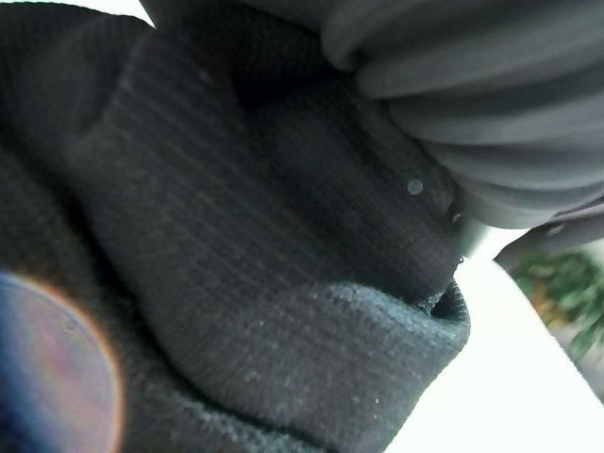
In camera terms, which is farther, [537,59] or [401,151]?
[401,151]

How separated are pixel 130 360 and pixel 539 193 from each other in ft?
0.36

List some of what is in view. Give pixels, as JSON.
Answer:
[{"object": "black knit fabric", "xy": [245, 265]}]

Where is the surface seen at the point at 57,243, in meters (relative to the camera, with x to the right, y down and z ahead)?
(-0.055, 0.001, 0.064)

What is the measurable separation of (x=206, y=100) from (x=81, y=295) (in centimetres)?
5.1

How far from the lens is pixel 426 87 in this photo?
0.06 metres

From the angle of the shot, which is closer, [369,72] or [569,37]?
[569,37]

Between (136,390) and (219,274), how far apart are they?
43 millimetres

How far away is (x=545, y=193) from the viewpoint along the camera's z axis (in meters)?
0.07

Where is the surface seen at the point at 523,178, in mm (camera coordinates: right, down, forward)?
(45, -13, 64)

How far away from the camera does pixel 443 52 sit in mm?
49

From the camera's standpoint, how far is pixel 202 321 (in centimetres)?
6.1

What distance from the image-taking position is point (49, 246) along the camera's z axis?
6.4cm

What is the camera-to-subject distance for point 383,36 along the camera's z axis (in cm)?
5.4

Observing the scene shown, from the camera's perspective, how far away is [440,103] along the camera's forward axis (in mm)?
61

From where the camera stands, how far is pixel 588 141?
55 mm

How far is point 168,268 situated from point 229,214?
0.02 metres
